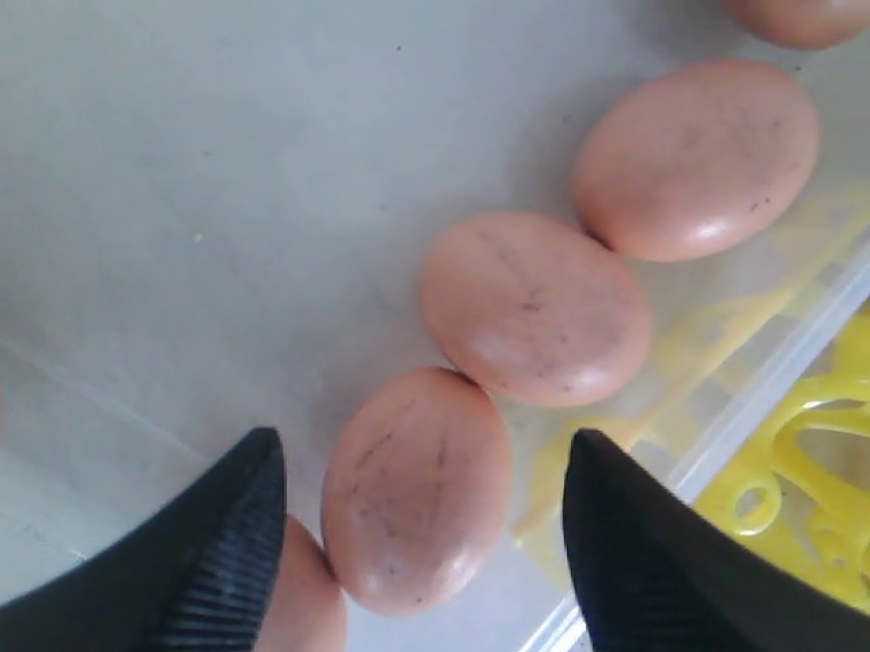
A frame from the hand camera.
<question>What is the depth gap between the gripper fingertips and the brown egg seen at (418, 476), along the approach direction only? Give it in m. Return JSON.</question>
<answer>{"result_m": 0.017}</answer>
